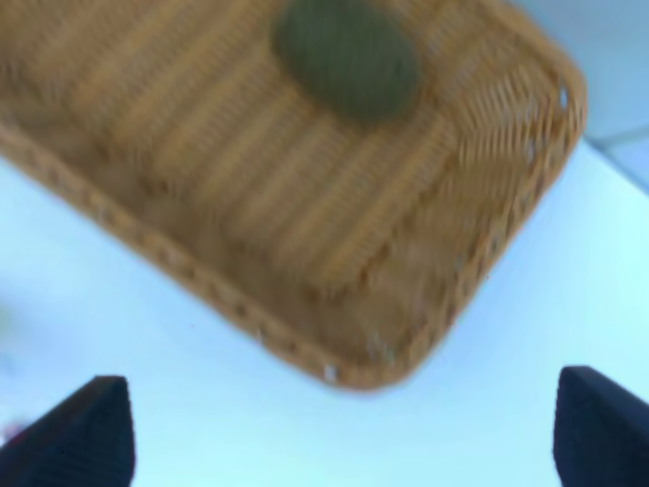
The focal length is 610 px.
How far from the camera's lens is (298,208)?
31.2cm

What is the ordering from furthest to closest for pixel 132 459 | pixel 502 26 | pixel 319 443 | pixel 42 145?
pixel 319 443 > pixel 502 26 > pixel 42 145 > pixel 132 459

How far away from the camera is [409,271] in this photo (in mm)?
300

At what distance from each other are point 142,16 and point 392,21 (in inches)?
4.85

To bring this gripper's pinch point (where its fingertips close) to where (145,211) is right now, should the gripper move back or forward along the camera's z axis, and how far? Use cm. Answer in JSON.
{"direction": "forward", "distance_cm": 13.8}

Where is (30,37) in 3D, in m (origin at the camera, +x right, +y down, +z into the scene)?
(-0.138, -0.100, 0.291)

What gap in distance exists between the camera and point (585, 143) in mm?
374

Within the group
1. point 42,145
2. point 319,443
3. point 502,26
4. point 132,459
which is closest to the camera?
point 132,459

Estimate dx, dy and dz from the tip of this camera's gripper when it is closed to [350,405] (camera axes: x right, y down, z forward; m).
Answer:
(0.010, 0.054, 0.212)

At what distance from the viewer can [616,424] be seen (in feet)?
0.318

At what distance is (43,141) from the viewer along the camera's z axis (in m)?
0.246

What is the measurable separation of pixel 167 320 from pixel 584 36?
24.7cm

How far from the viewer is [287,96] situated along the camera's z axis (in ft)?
1.035

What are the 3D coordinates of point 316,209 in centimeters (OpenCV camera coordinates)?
(-0.3, -2.0, 31.5)

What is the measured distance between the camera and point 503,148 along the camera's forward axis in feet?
1.013

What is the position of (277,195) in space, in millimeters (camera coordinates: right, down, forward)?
(-23, -27, 310)

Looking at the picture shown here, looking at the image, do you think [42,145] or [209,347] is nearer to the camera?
[42,145]

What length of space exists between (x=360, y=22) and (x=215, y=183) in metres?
0.102

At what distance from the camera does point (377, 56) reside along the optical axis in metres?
0.290

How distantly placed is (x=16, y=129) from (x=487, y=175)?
21.2 cm

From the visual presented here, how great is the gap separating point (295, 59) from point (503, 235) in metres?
0.126

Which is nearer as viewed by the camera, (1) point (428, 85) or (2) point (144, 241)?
(2) point (144, 241)

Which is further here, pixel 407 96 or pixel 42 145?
pixel 407 96

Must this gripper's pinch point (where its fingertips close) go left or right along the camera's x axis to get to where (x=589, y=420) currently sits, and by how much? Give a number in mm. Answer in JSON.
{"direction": "right", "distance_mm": 41}

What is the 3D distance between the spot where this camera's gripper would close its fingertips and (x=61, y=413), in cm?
5.1

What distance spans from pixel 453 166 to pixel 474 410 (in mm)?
137

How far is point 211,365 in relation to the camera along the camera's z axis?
1.039ft
